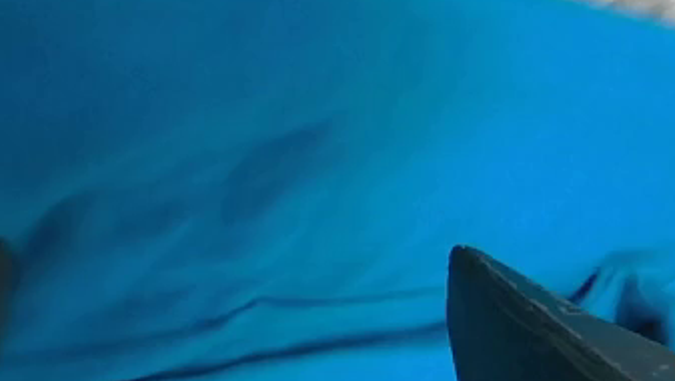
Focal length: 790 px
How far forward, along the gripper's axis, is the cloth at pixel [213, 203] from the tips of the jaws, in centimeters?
2.0 centimeters.
